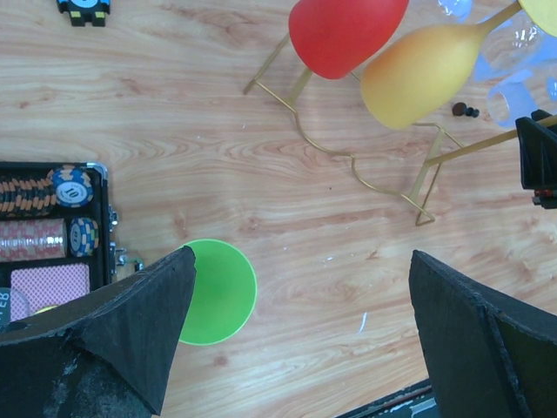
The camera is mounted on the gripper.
the poker chip case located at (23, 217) lateral displacement relative to the gripper ... 27.4 centimeters to the left
the green cup lateral displacement relative to the gripper ... 6.8 centimeters to the left
the green cup approach depth from the fingertips ... 7.9 centimeters
the poker chip case depth along approach from the gripper tips ... 14.5 centimeters
